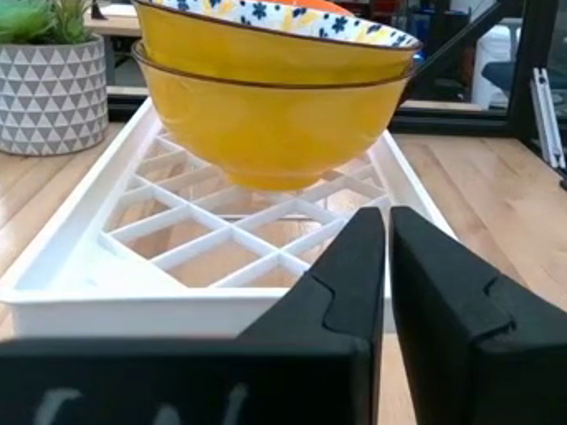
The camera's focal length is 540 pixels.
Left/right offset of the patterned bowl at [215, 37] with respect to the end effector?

5.2 cm left

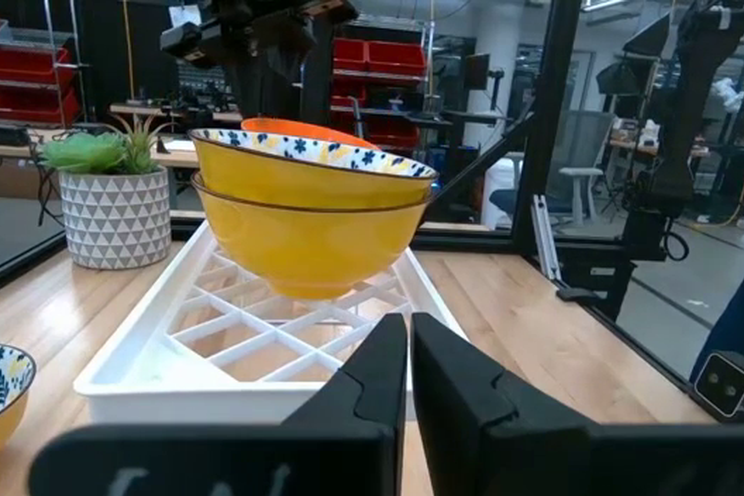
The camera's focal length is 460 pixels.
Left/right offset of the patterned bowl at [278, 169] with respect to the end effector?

4.6 cm left

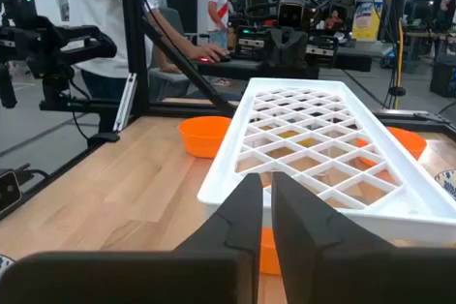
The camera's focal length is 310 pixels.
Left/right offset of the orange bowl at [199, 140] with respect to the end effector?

7.7 cm left

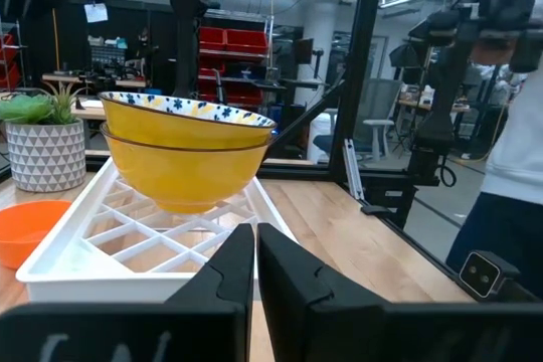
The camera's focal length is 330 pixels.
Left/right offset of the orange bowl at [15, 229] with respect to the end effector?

29.1 cm left

